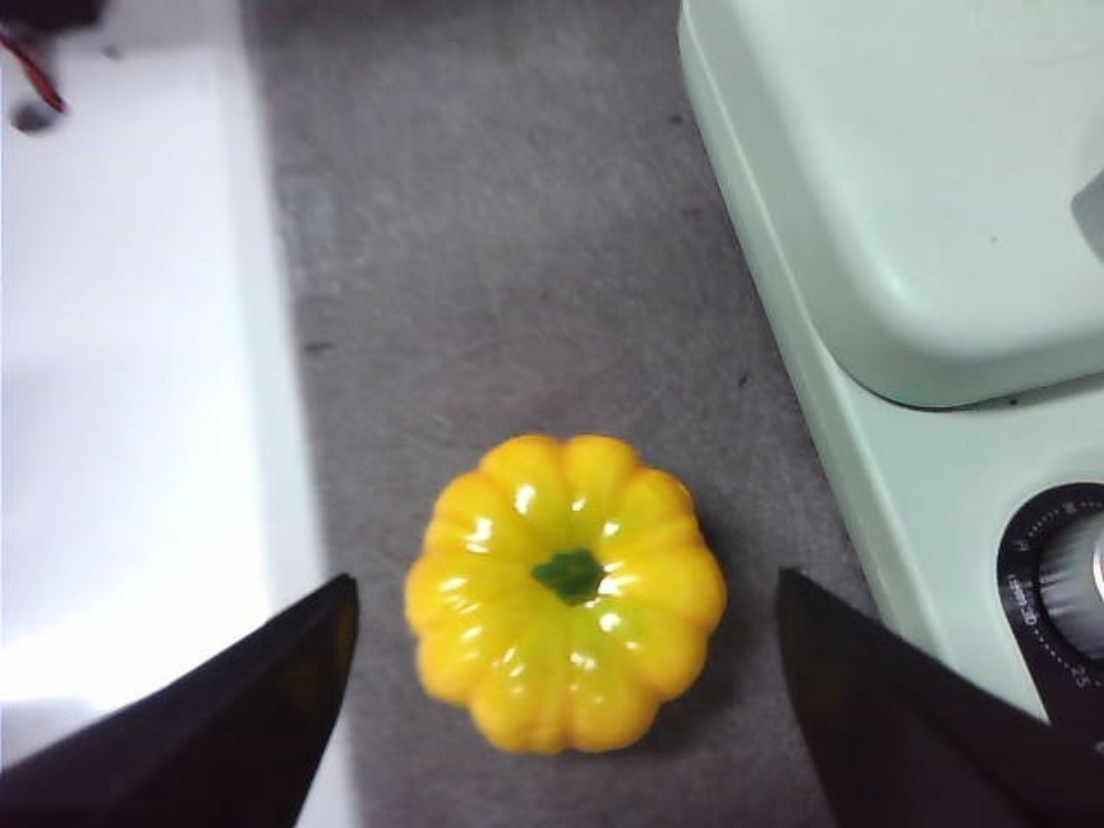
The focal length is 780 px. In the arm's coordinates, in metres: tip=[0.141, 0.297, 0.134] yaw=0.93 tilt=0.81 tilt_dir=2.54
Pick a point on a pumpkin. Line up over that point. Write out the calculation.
Pumpkin: at (564, 590)
Spot straight below the gripper: (576, 652)
Offset right in the picture ≈ -0.003 m
Offset up in the picture ≈ 0.014 m
Picture right, in the arm's axes = (cos(yaw), sin(yaw)) = (cos(0.93), sin(0.93)) = (0.598, 0.802)
Picture up, in the arm's axes = (-sin(yaw), cos(yaw)) = (-0.802, 0.598)
Move = offset right · picture right + offset up · picture up = -0.003 · (0.598, 0.802) + 0.014 · (-0.802, 0.598) = (-0.013, 0.006) m
Target = tip + move = (0.141, 0.297) + (-0.013, 0.006) = (0.128, 0.303) m
Distance to move = √((-0.013)² + 0.006²) = 0.014 m
Already lined up (within 0.02 m)? 0.014 < 0.02, so yes
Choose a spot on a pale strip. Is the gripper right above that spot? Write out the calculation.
Pale strip: at (140, 433)
Spot straight below the gripper: (576, 652)
Offset right in the picture ≈ -0.142 m
Offset up in the picture ≈ 0.074 m
Picture right, in the arm's axes = (cos(yaw), sin(yaw)) = (cos(0.93), sin(0.93)) = (0.598, 0.802)
Picture up, in the arm's axes = (-sin(yaw), cos(yaw)) = (-0.802, 0.598)
Move = offset right · picture right + offset up · picture up = -0.142 · (0.598, 0.802) + 0.074 · (-0.802, 0.598) = (-0.144, -0.070) m
Target = tip + move = (0.141, 0.297) + (-0.144, -0.070) = (-0.003, 0.227) m
Distance to move = √((-0.144)² + (-0.070)²) = 0.160 m
Lined up (within 0.02 m)? 0.160 ≥ 0.02, so no
